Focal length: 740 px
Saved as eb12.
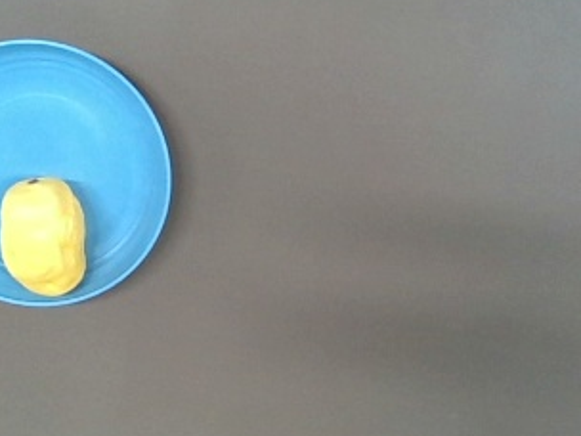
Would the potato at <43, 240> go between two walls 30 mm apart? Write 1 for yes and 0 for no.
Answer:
0
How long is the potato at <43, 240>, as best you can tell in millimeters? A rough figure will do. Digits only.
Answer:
86
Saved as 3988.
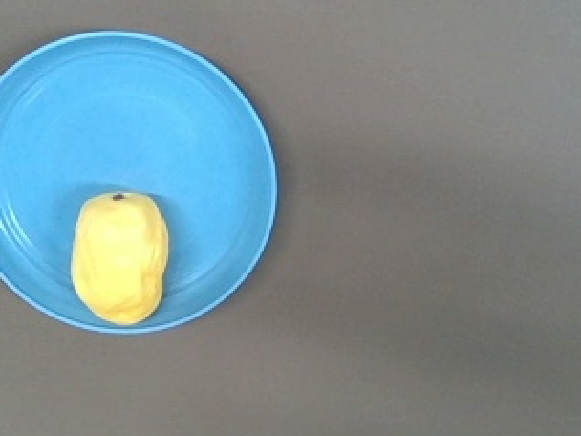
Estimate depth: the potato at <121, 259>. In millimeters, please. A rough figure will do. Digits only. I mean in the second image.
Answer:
448
